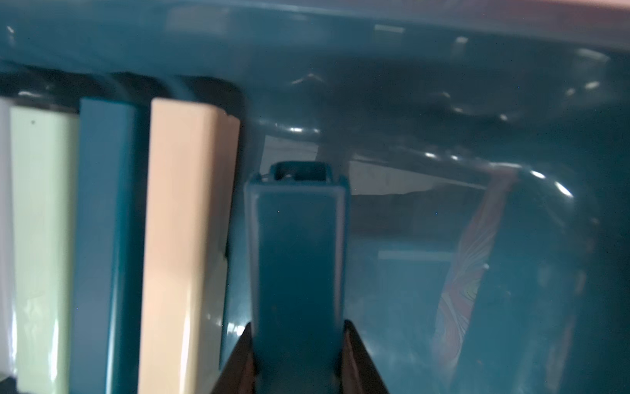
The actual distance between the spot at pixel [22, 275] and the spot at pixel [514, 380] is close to 25.1 centimetres.
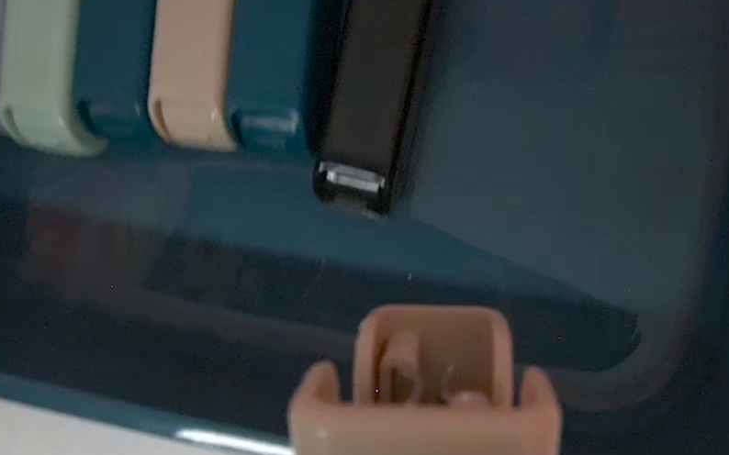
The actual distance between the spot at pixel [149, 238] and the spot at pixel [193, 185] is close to 2.7 centimetres.
